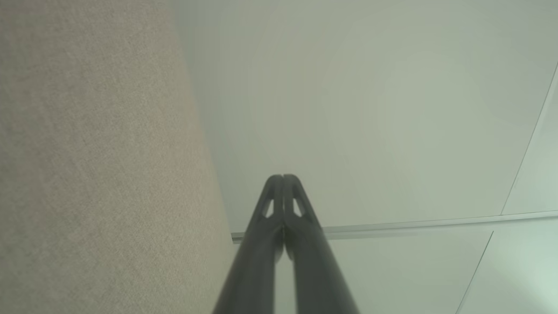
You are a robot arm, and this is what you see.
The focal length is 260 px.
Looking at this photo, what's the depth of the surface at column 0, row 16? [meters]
0.128 m
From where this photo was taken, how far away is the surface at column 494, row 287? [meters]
1.115 m
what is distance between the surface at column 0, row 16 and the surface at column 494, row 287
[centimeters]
163.9 cm
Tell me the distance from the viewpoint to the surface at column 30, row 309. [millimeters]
131 mm
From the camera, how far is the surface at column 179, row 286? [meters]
0.286 m
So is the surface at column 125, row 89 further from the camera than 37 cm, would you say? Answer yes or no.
no
